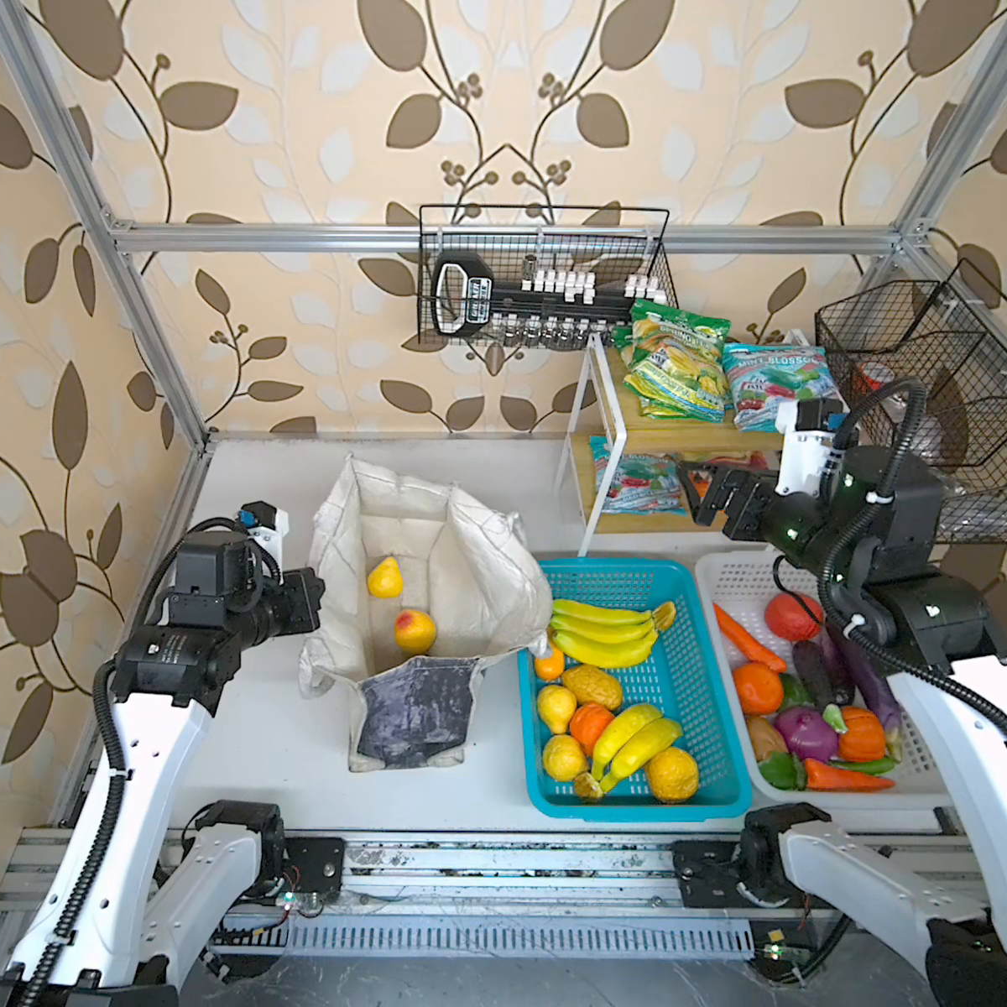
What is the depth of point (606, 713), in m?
0.818
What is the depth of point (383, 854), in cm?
77.3
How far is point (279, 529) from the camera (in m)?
0.680
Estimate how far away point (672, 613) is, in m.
0.878
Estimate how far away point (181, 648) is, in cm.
49.7
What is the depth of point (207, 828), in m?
0.644
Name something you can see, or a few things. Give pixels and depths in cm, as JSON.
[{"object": "yellow red mango", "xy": [415, 631], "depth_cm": 90.6}, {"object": "cream Monet print tote bag", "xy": [478, 571], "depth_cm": 84.7}, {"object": "yellow banana bunch front", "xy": [633, 737], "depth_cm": 78.6}, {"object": "orange persimmon", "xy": [589, 722], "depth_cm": 81.4}]
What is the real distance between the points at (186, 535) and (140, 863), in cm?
25.7
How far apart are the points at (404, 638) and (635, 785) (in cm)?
37.0
